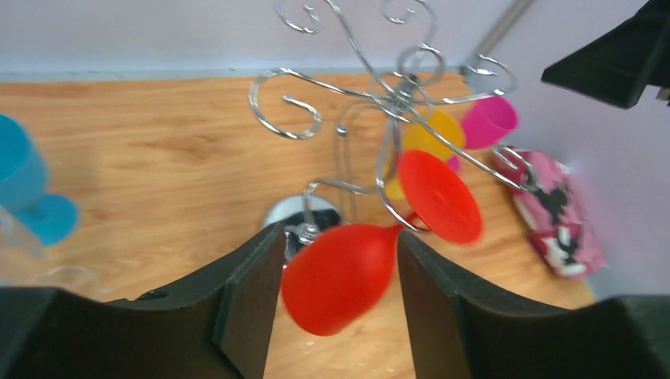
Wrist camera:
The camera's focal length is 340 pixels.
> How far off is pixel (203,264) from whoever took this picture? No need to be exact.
about 474 millimetres
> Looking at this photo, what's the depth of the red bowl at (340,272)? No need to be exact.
about 267 millimetres
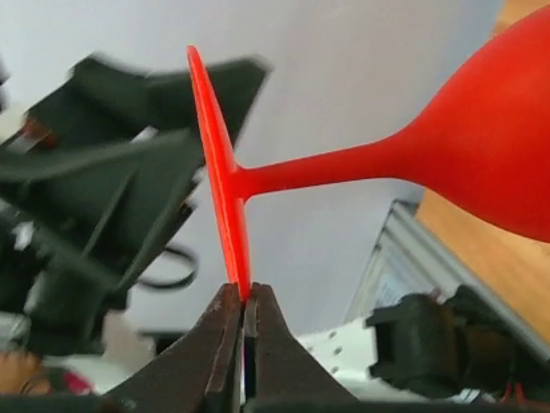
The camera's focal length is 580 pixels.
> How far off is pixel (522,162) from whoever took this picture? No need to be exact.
about 144 millimetres
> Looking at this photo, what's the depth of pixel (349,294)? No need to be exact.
about 886 millimetres
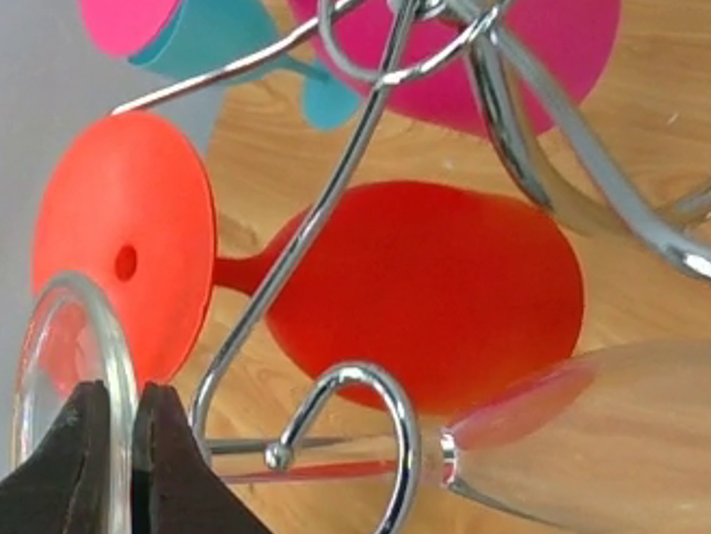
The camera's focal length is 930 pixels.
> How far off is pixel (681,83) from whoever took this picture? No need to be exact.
about 515 millimetres
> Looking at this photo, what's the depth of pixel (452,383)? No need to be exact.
about 310 millimetres
